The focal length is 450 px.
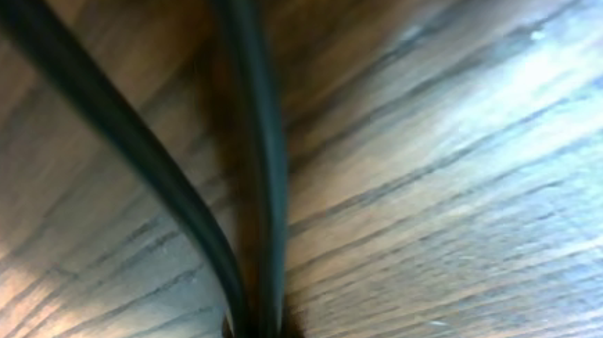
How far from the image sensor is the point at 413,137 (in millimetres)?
52

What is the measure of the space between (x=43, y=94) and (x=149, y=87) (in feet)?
0.040

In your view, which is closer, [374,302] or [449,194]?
[449,194]

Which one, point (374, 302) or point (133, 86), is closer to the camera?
point (133, 86)

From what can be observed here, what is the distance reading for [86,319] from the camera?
90 millimetres

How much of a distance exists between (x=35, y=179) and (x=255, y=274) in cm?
3.6

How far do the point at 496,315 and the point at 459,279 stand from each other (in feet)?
0.048

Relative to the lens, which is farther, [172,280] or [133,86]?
[172,280]

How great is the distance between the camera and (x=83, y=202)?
6.2 centimetres

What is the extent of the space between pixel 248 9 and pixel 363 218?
3.3 centimetres

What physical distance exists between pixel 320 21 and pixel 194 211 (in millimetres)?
31

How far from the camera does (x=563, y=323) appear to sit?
0.082 metres

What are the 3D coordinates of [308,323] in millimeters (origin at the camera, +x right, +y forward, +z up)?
(1, 86, -30)

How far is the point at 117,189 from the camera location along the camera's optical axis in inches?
2.36

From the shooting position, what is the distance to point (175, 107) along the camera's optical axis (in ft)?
0.165

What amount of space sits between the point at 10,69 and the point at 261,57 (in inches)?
1.06

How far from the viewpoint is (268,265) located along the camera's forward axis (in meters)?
0.068

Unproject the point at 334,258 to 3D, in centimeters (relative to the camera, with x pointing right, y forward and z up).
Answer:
(0.5, 7.0, -1.4)

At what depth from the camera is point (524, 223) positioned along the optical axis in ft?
0.203

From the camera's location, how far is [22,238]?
0.069 meters

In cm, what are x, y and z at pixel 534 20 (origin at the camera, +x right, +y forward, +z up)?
(2.0, 4.1, 1.3)
